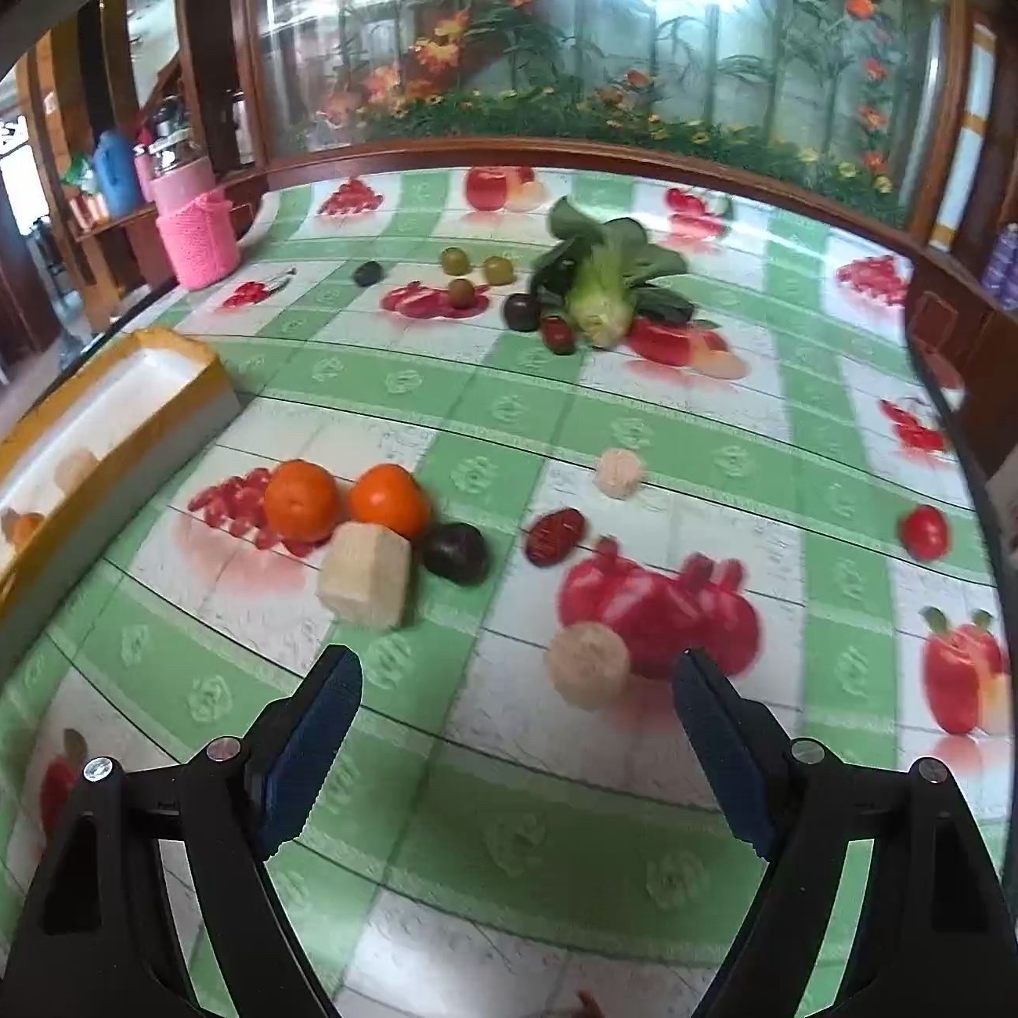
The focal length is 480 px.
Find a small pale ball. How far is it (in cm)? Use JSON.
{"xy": [619, 472], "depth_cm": 21.4}
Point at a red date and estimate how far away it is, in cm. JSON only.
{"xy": [554, 535], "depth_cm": 19.4}
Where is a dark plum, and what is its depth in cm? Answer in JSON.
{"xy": [456, 553], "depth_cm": 18.3}
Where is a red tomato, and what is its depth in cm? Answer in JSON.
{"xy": [925, 531], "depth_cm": 18.5}
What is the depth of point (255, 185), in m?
1.01
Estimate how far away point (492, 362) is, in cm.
28.3
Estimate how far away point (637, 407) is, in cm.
25.9
